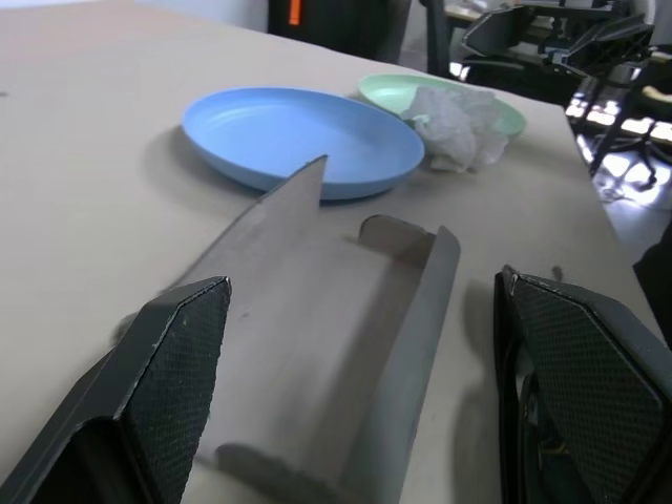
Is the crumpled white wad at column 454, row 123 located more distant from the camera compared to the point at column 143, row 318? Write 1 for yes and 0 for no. 1
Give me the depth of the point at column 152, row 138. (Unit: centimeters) 30.4 cm
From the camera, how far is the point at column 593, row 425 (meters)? 0.067 m
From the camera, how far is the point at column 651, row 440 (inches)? 2.2 in
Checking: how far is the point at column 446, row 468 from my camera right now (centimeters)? 12.3 cm
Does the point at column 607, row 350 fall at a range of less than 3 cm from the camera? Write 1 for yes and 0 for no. 0
